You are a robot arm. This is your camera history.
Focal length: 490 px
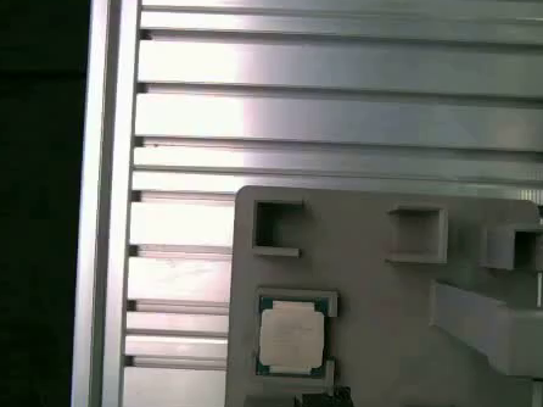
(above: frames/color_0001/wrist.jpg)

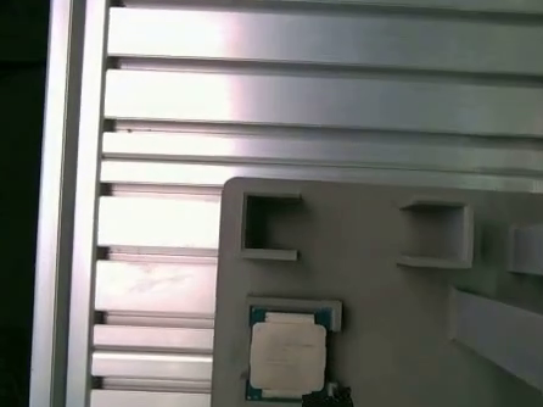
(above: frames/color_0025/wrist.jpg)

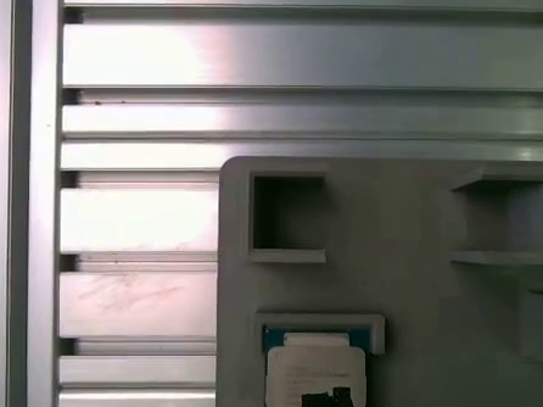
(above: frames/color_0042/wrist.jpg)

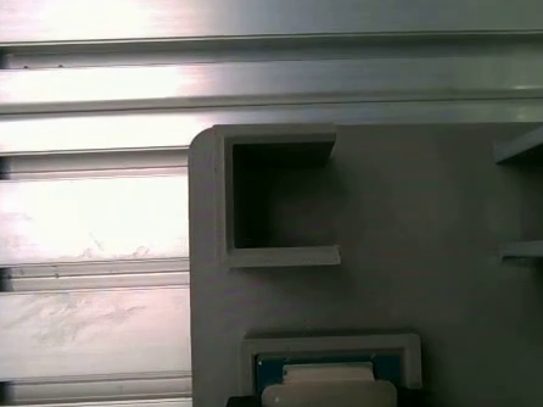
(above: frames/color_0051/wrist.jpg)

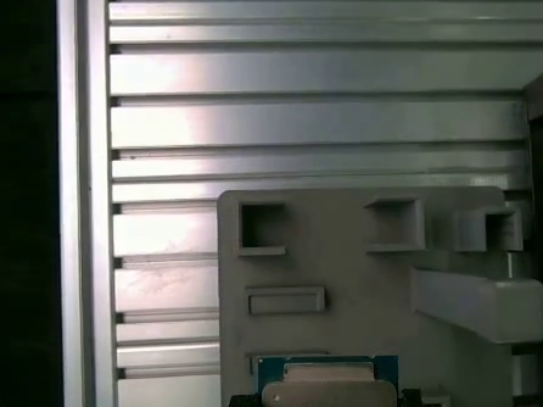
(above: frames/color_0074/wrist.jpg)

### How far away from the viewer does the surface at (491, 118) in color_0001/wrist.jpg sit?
Depth: 34.7 centimeters.

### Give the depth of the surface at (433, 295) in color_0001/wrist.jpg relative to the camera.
About 33.0 centimeters.

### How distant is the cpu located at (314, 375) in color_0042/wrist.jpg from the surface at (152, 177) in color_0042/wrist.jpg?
About 11.9 centimeters apart.

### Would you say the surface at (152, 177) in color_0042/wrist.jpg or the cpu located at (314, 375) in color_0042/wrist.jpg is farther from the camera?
I'd go with the surface at (152, 177) in color_0042/wrist.jpg.

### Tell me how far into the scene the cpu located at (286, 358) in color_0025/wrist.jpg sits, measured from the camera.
Estimated at 27.3 centimeters.

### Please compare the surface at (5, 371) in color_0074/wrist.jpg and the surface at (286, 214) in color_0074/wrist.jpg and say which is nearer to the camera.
I'd say the surface at (286, 214) in color_0074/wrist.jpg.

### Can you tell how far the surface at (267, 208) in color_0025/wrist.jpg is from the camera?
Approximately 29.5 centimeters.

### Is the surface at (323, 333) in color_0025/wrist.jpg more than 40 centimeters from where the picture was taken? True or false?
False

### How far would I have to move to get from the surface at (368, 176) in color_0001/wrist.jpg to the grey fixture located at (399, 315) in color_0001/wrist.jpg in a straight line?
About 10.3 centimeters apart.

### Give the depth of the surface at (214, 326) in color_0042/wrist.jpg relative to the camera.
Roughly 22.9 centimeters.

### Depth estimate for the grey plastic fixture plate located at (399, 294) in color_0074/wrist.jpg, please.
Its depth is about 35.1 centimeters.

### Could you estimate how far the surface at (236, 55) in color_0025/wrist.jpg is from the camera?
Estimated at 30.9 centimeters.

